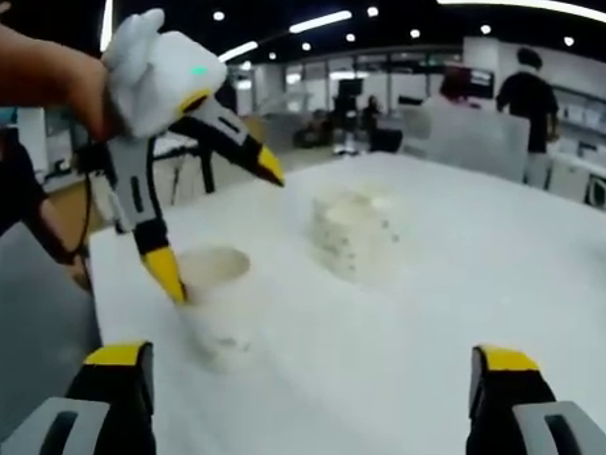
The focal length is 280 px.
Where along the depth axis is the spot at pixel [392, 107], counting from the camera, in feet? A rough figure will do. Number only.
17

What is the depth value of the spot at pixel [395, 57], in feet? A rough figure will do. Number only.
15

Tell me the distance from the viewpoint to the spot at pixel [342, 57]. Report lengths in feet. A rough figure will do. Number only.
16

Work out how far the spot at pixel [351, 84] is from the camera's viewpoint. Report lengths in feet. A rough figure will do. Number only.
15

